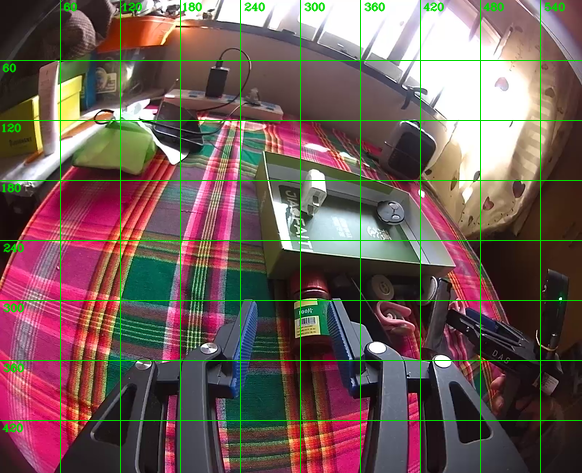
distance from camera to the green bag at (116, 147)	16.0 cm
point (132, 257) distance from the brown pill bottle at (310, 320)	13.8 cm
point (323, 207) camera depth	26.1 cm
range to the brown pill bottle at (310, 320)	12.9 cm
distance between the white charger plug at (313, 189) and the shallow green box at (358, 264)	9.2 cm
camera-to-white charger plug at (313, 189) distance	22.2 cm
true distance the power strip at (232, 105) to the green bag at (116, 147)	28.9 cm
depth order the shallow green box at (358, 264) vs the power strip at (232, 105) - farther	the power strip
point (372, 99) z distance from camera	51.1 cm
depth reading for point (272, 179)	26.3 cm
